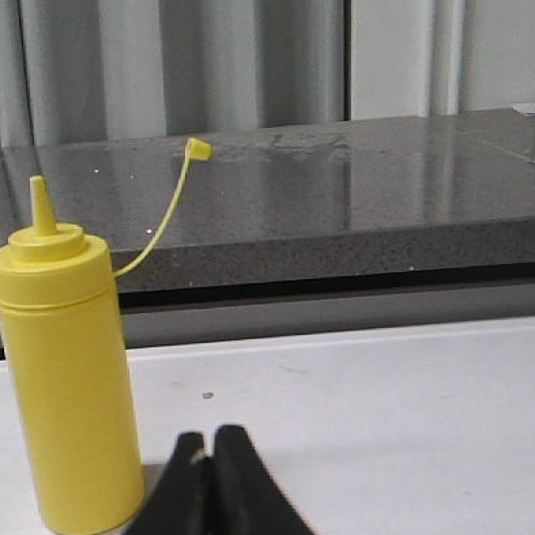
Input: Say how far the tool tip is from the bottle near (53, 281). (in mm)
Output: 224 mm
